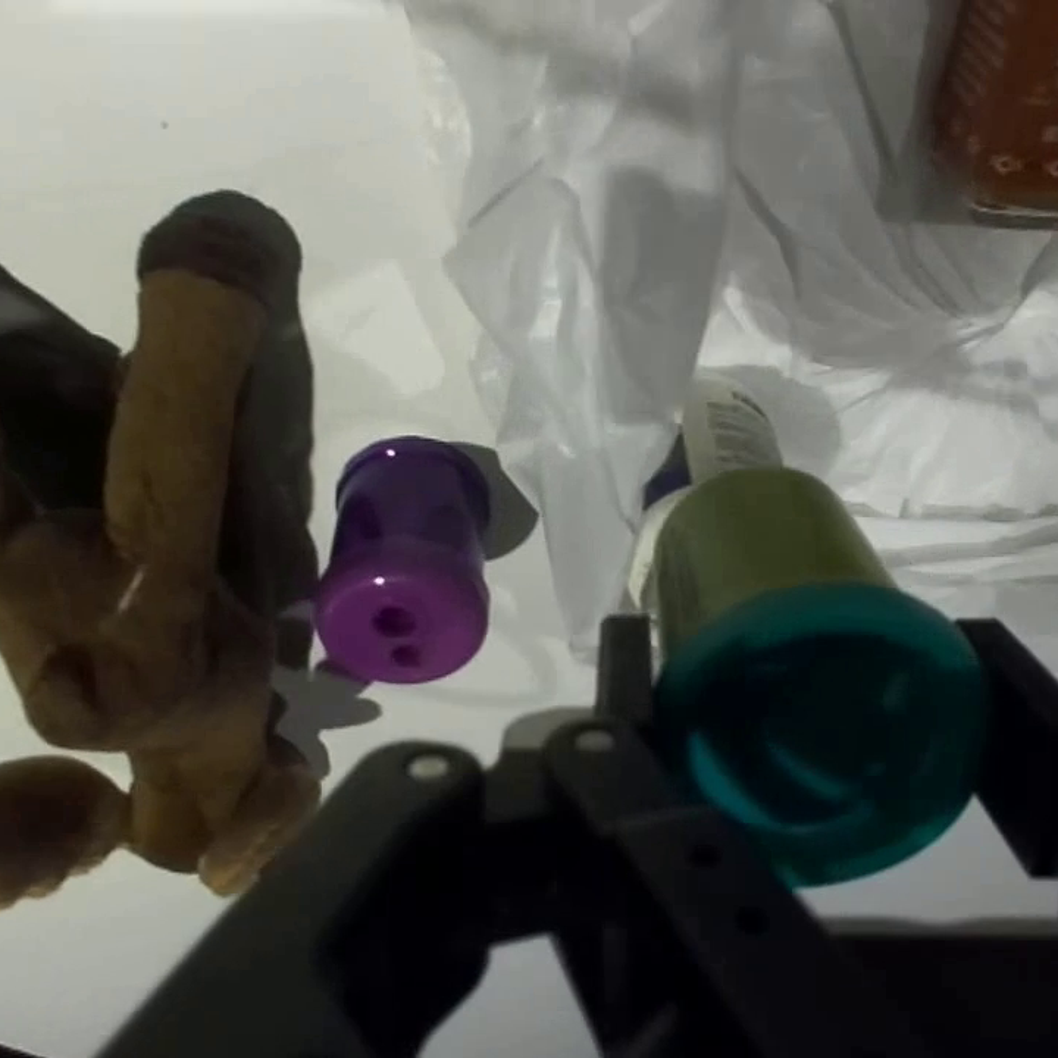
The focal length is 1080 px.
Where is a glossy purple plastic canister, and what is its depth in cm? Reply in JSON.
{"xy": [403, 565], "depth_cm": 27.2}
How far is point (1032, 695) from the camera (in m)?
0.140
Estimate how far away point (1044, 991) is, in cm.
9.0
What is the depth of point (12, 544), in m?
0.243
